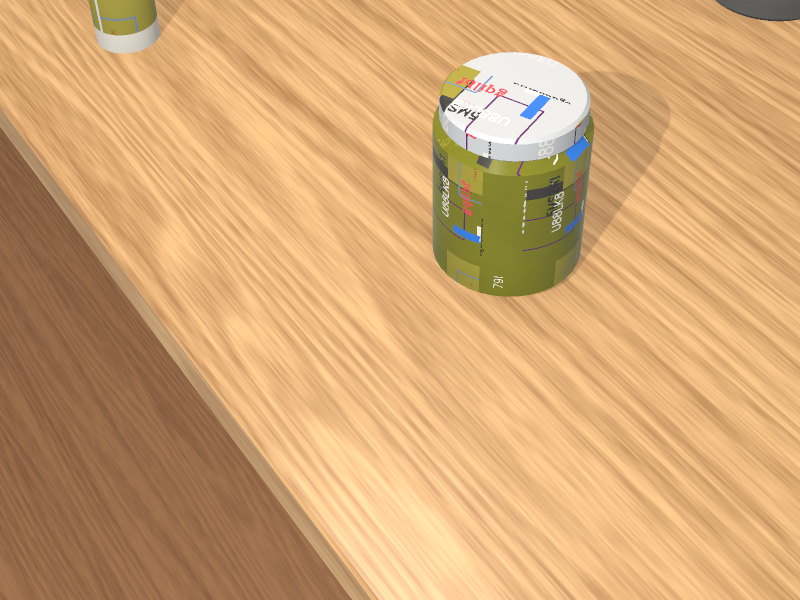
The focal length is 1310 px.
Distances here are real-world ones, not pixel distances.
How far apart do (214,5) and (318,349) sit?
0.35 meters

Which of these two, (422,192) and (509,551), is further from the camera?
(422,192)

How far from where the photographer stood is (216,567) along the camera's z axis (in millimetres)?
1475

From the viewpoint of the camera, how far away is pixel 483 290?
2.434ft

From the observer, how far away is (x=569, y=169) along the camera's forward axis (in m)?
0.69

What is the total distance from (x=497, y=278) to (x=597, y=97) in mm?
208

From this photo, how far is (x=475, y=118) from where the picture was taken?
680mm

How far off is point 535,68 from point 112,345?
1.12 metres

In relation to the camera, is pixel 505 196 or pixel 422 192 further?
pixel 422 192

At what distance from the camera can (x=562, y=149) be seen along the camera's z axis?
68.0 centimetres

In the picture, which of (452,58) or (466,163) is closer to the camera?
(466,163)

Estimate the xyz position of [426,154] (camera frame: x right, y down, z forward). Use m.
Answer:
(0.017, -0.093, 0.841)

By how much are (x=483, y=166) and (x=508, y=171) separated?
1.3 cm

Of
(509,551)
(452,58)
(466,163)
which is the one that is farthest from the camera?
(452,58)

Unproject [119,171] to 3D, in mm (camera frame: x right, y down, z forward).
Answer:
(-178, -82, 834)

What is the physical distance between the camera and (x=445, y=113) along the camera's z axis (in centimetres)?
68.6

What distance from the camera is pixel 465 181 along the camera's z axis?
2.274 ft

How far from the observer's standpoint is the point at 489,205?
0.70 m

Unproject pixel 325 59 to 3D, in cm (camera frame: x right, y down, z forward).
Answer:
(-5.2, -16.8, 91.6)

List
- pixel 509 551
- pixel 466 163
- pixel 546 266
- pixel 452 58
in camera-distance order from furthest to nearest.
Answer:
1. pixel 452 58
2. pixel 546 266
3. pixel 466 163
4. pixel 509 551

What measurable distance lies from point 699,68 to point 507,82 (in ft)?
0.83

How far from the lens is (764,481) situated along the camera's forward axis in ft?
2.15

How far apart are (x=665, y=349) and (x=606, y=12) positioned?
12.98 inches
